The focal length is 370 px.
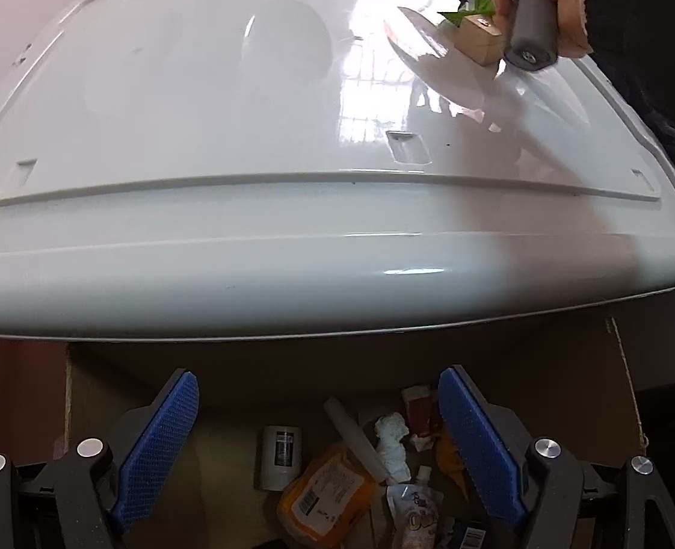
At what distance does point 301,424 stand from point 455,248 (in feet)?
1.12

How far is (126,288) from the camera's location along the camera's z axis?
12.6cm

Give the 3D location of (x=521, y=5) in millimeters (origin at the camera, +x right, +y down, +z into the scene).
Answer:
(115, -165, 162)

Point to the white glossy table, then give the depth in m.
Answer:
[198,141], 0.173 m

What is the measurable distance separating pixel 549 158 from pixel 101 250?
0.865ft

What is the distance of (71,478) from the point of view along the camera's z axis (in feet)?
0.17

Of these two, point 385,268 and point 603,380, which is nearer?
point 385,268

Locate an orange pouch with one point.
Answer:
(324, 496)

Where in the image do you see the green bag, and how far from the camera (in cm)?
[468,9], 28.1 cm

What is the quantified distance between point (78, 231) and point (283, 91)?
13.9 centimetres

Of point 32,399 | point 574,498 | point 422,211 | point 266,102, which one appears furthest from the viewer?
point 32,399

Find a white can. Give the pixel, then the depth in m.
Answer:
(282,457), 0.381 m

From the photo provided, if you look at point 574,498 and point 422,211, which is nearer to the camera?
point 574,498

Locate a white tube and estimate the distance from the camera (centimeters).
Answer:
(357, 439), 41.9 centimeters

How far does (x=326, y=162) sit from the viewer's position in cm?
17.6

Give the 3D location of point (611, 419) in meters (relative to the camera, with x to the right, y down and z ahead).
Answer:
(0.212, 0.109, 0.211)

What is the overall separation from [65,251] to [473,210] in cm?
19.3

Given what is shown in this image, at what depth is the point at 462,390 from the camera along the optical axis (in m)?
0.10

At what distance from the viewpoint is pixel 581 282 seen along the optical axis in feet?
0.54

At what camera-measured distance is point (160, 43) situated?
221 millimetres

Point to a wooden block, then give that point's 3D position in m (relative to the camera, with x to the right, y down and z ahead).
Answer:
[483, 39], at (0.126, -0.199, 0.251)

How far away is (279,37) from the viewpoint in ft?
0.78

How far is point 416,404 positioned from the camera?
1.452 feet
